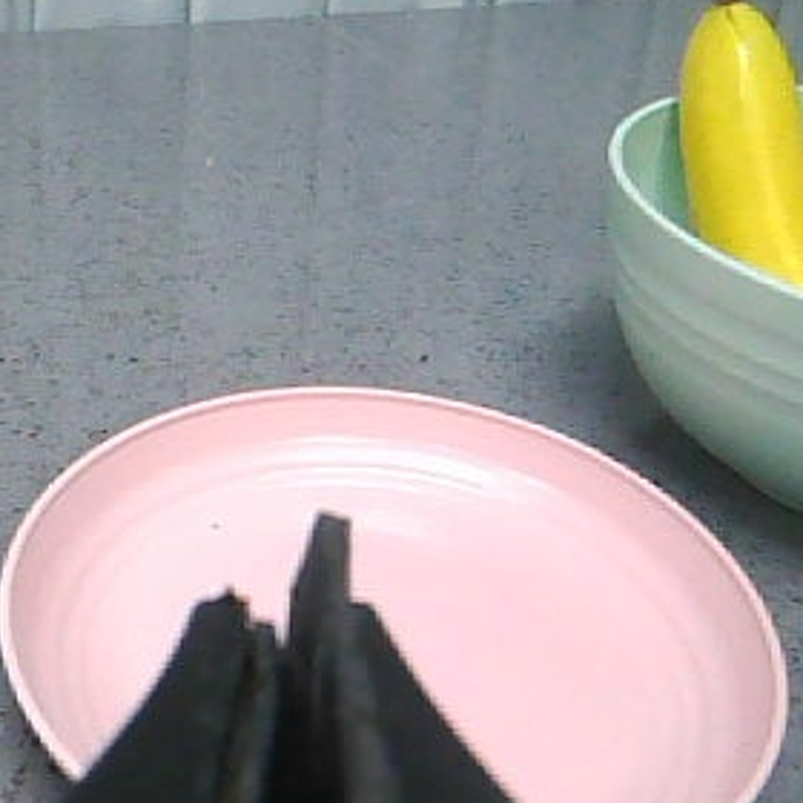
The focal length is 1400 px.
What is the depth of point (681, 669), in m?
0.36
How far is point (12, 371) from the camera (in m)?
0.48
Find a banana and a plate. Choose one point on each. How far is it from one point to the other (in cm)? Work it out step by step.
Banana: pixel (747, 156), depth ≈ 46.7 cm
Plate: pixel (589, 638), depth ≈ 37.9 cm
Gap across the image ≈ 16.0 cm
Depth gap = 46.7 − 37.9 = 8.8 cm
Straight-line distance = √(gap across the image² + depth gap²) = √(16.0² + 8.8²) = 18.3 cm
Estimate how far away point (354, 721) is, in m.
0.10
